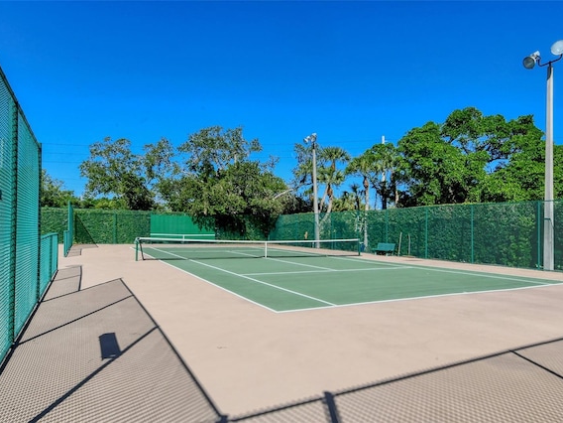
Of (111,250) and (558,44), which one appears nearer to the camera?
(558,44)

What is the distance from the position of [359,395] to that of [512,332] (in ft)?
10.4

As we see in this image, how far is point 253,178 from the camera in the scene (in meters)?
32.2

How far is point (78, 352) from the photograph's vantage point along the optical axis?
4.48 m

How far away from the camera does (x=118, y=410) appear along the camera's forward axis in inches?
121

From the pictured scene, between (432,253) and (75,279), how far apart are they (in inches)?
558

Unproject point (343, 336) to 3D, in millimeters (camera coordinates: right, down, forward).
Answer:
(771, 1543, 5114)

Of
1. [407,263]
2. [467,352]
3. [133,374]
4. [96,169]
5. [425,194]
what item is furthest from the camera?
[96,169]

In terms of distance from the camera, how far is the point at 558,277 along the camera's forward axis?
11757 mm

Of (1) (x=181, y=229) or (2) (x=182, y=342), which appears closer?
(2) (x=182, y=342)

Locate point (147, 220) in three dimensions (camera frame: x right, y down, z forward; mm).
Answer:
(-9982, 701, 31185)

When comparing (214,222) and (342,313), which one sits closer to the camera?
(342,313)

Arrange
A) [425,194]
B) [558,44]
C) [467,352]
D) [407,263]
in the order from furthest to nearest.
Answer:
[425,194] > [407,263] > [558,44] > [467,352]

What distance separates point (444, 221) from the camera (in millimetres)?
17631

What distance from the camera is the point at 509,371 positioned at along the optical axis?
388 centimetres

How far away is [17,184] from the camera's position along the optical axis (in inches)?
188

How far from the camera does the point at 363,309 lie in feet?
22.2

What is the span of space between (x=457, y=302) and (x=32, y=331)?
6.74 metres

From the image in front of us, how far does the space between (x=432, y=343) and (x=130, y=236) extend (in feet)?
94.4

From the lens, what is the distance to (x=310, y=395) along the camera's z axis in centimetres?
333

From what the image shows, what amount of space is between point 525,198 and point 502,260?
1276 cm

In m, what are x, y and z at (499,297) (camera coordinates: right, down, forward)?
(4.34, 1.71, 8.11)

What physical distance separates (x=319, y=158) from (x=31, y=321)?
1415 inches
